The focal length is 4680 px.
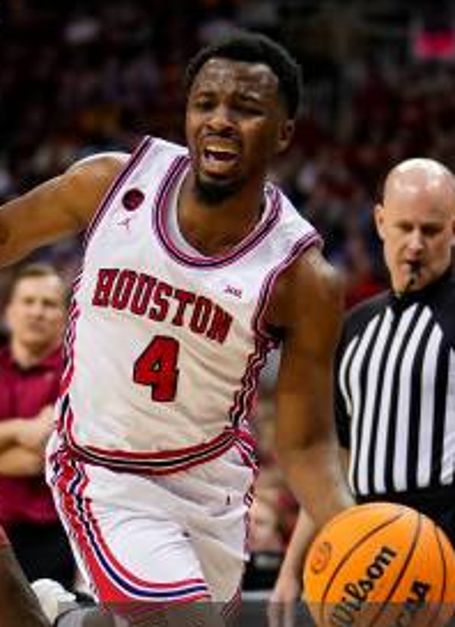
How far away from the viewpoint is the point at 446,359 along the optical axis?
12.2 m

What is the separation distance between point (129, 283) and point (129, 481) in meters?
0.44

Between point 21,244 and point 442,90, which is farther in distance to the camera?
point 442,90

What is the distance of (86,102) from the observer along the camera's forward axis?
2011 inches

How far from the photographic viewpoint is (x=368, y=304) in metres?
12.8

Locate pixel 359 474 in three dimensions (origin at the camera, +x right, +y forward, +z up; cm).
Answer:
(35, 1246, -43)

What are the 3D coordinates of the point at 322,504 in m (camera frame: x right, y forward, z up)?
(0.21, 10.11, -0.41)

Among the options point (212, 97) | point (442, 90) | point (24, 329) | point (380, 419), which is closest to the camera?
point (212, 97)

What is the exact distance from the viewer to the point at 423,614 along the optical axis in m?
10.4

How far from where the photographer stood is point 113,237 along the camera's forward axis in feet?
32.6

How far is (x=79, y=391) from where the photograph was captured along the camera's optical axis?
1014 centimetres

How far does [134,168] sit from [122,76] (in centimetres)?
4155

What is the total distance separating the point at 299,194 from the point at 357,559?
32.4 metres

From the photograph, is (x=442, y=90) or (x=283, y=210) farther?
(x=442, y=90)

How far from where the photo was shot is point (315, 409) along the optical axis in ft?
32.7

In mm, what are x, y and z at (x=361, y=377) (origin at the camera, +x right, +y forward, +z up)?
(359, 12495, -172)

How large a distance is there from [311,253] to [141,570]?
30.4 inches

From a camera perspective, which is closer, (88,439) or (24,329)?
(88,439)

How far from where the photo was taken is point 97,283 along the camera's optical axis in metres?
9.99

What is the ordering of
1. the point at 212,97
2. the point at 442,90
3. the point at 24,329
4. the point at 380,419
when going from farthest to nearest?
the point at 442,90, the point at 24,329, the point at 380,419, the point at 212,97

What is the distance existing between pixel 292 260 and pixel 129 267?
0.34 meters

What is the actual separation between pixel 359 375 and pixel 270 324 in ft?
8.58

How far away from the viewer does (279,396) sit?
9.96 meters
